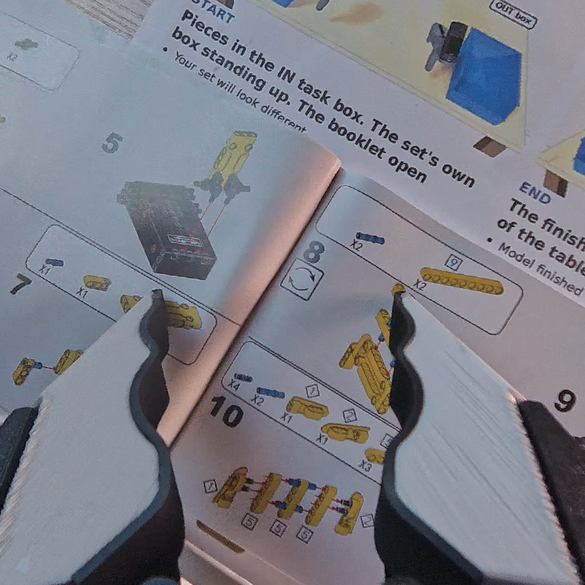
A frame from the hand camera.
[request] The spot at (171, 207) is how far from the camera? Tell me briefly.
[reply] 0.153 metres.
[request] What's the depth to the spot at (478, 294)? Tell me briefly.
[reply] I'd say 0.154 metres.
[request] If you stretched a string from the spot at (14, 551) straight to the spot at (10, 169), how long would it be? Tell me briefly.
[reply] About 0.139 metres apart.
[request] Does the spot at (14, 551) appear closer to the camera than the spot at (248, 335) in this picture? (Y/N)
[reply] Y
[request] Farther one, the spot at (87, 474) or the spot at (10, 169)? Tell me briefly.
[reply] Probably the spot at (10, 169).
[request] Estimate how far from the lens the spot at (508, 84) is. Tell me briefly.
[reply] That's 0.165 metres.
[request] How far is it from the spot at (478, 294) over to the spot at (171, 207)? Tell me briefly.
[reply] Straight line: 0.105 metres.
